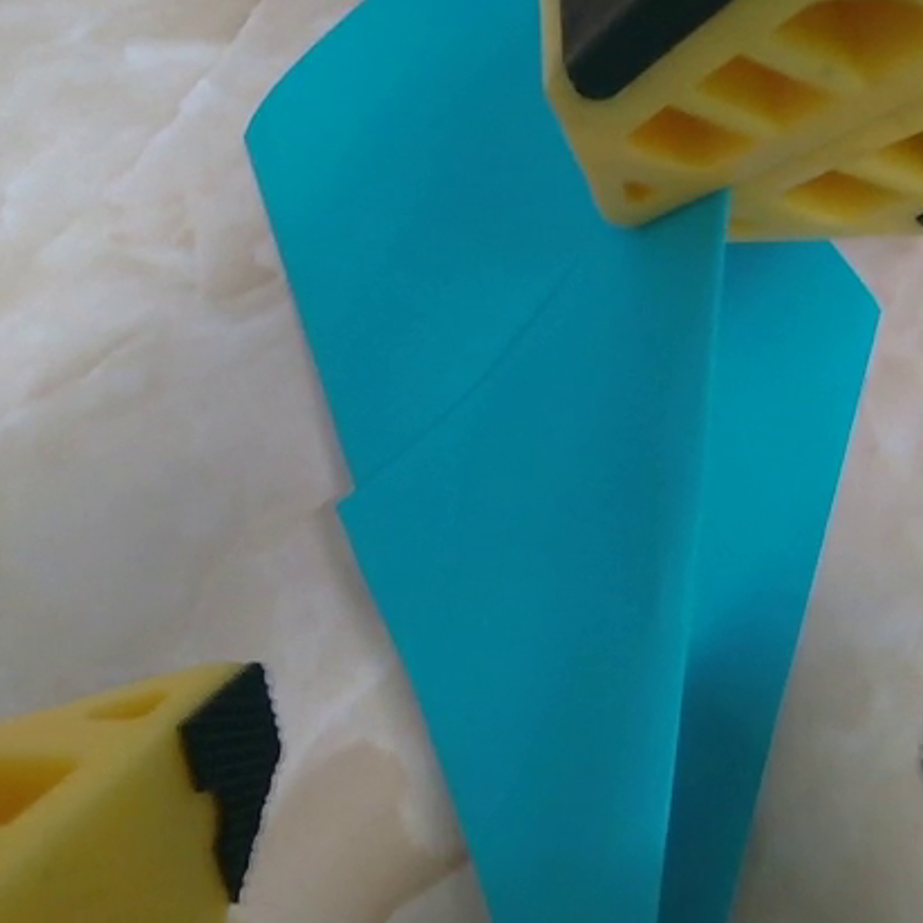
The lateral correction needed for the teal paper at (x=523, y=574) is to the left.
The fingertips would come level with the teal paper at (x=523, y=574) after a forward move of 3 cm.
